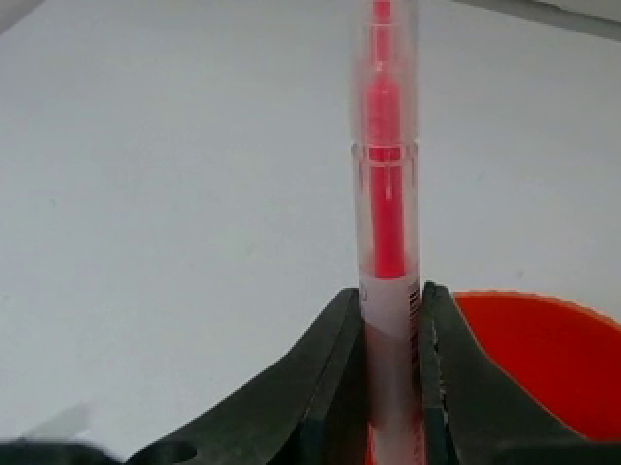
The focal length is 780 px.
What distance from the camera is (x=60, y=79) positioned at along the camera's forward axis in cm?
72.3

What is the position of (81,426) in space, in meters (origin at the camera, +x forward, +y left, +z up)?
(0.408, 0.111, -0.096)

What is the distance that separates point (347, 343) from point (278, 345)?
0.269m

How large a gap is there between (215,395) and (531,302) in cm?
21.0

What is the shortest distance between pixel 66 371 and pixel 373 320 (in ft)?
1.157

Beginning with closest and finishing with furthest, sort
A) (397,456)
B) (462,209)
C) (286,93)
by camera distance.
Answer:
1. (397,456)
2. (462,209)
3. (286,93)

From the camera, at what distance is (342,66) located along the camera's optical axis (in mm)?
518

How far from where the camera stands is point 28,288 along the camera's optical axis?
1.697 feet

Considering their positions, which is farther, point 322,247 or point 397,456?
point 322,247

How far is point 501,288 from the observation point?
33.4 cm

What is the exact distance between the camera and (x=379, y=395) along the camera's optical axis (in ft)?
0.419

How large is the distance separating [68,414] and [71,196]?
0.197 m

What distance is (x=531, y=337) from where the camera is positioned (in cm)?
20.3

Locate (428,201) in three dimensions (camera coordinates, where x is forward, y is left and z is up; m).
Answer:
(0.392, -0.060, 0.015)

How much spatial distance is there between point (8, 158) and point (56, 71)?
4.67 inches

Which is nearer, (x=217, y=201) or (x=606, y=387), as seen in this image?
(x=606, y=387)

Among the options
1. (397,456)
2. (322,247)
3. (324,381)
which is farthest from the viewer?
(322,247)

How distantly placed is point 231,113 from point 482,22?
0.180 m

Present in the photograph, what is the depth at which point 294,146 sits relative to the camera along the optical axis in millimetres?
482

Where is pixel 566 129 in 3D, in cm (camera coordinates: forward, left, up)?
(37.8, -12.9, 5.2)

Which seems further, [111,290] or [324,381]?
[111,290]

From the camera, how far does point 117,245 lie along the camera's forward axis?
501 millimetres

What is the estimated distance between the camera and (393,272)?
0.119 meters
